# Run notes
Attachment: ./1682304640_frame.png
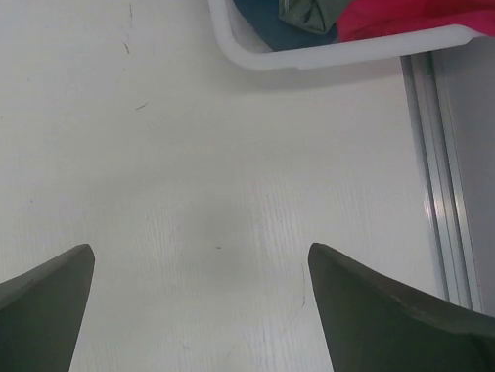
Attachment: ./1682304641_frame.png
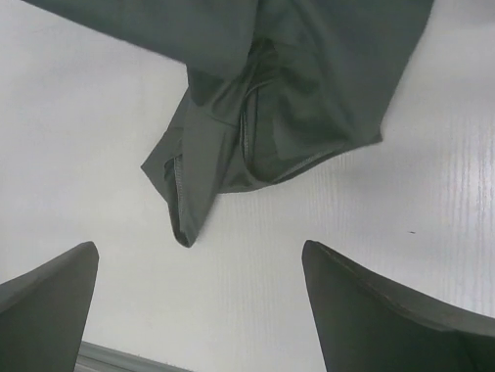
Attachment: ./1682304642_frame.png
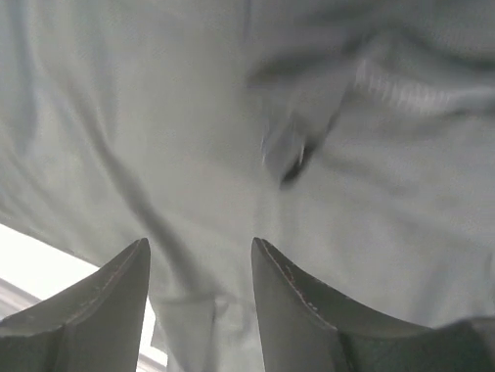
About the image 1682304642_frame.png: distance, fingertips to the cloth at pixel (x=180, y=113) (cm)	7.9
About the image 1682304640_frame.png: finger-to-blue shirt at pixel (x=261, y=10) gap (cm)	29.4
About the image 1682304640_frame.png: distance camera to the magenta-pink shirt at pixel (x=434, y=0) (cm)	33.0
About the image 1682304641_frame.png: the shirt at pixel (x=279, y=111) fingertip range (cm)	23.3
